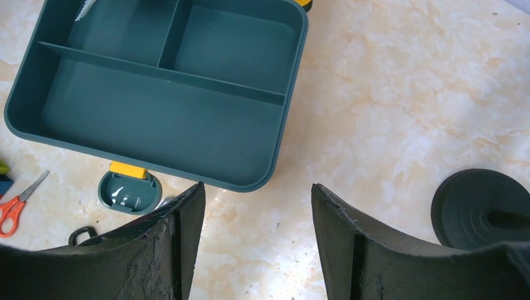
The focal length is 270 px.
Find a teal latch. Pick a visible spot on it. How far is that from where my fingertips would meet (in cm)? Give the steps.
Where the fingertips would meet: at (258, 189), depth ≈ 14.9 cm
Teal latch: at (129, 190), depth ≈ 21.5 cm
Forward = object depth - fingertip depth = 21.5 - 14.9 = 6.6 cm
Right of the fingertips ≈ -10.5 cm
Down from the fingertips ≈ 1.1 cm
Distance = sqrt(forward^2 + right^2 + down^2) = sqrt(6.6^2 + (-10.5)^2 + 1.1^2) = 12.5 cm
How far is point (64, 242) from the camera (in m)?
0.320
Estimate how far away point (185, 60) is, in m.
0.233
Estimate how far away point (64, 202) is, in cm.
32.6
